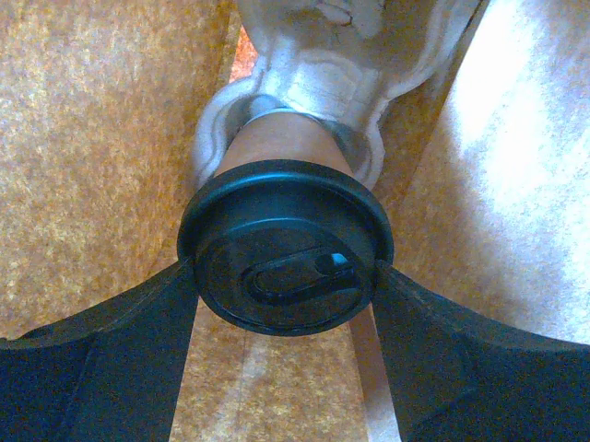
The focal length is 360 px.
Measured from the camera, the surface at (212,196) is thirteen centimetres away.
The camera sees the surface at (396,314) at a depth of twelve centimetres.
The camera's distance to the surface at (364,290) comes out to thirteen centimetres.
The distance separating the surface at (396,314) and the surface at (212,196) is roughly seven centimetres.
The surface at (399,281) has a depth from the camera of twelve centimetres.
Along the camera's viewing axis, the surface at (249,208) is twelve centimetres out.
